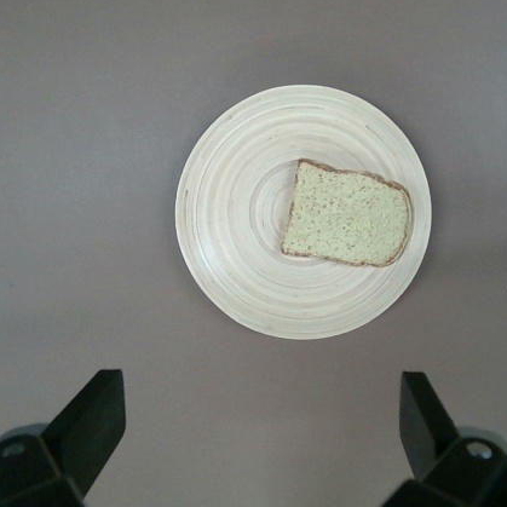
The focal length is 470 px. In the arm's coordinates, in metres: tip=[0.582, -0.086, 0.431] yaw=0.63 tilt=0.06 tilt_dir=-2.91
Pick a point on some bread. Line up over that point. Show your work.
Bread: pixel (349, 217)
Spot straight below the gripper: (303, 251)
Gap right in the image ≈ 0.054 m
Gap up in the image ≈ 0.042 m
Image right, in the arm's axes = (cos(yaw), sin(yaw)) = (cos(0.63), sin(0.63)) = (0.808, 0.589)
Image up, in the arm's axes = (-sin(yaw), cos(yaw)) = (-0.589, 0.808)
Move = gap right · image right + gap up · image up = 0.054 · (0.808, 0.589) + 0.042 · (-0.589, 0.808) = (0.019, 0.066) m
Target = tip + move = (0.582, -0.086) + (0.019, 0.066) = (0.601, -0.020) m
Length of the move = √(0.019² + 0.066²) = 0.069 m
Lined up to begin with (within 0.02 m)? 0.069 ≥ 0.02, so no
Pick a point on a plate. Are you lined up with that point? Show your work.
Plate: pixel (235, 189)
Spot straight below the gripper: (303, 251)
Gap right in the image ≈ -0.083 m
Gap up in the image ≈ 0.078 m
Image right, in the arm's axes = (cos(yaw), sin(yaw)) = (cos(0.63), sin(0.63)) = (0.808, 0.589)
Image up, in the arm's axes = (-sin(yaw), cos(yaw)) = (-0.589, 0.808)
Move = gap right · image right + gap up · image up = -0.083 · (0.808, 0.589) + 0.078 · (-0.589, 0.808) = (-0.113, 0.014) m
Target = tip + move = (0.582, -0.086) + (-0.113, 0.014) = (0.469, -0.072) m
Length of the move = √((-0.113)² + 0.014²) = 0.114 m
Lined up (within 0.02 m)? 0.114 ≥ 0.02, so no
